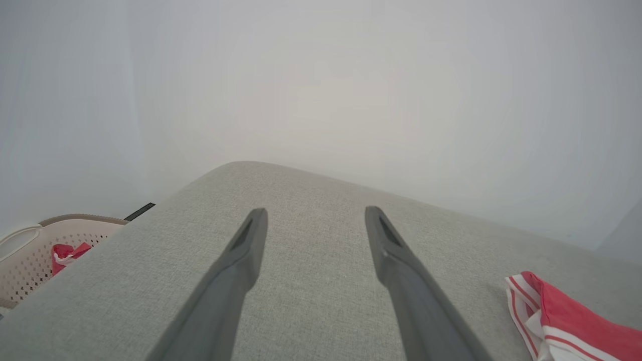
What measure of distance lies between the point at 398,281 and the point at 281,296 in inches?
8.05

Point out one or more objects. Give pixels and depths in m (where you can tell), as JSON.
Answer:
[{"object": "perforated basket", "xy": [29, 255]}, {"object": "smaller red cloth", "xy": [67, 253], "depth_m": 0.552}]

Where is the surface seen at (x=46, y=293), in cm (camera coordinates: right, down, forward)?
(-25.4, 11.2, 21.5)

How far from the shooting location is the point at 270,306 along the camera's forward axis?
0.769ft

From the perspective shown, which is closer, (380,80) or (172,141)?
(380,80)

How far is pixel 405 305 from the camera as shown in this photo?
0.066 meters

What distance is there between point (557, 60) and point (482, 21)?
171 millimetres

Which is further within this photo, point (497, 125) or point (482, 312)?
point (497, 125)

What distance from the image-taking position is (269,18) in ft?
1.744

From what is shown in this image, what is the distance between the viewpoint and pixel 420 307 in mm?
62

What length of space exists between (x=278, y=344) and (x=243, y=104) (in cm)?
55.5

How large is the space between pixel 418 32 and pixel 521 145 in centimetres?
34.1

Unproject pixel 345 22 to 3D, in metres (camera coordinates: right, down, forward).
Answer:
(0.054, -0.312, 0.507)

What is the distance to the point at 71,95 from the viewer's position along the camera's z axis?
0.547 m

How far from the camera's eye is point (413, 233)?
35.9 cm

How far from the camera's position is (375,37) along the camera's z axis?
50.8 cm

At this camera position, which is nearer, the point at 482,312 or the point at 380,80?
the point at 482,312

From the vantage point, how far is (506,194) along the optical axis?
0.597m
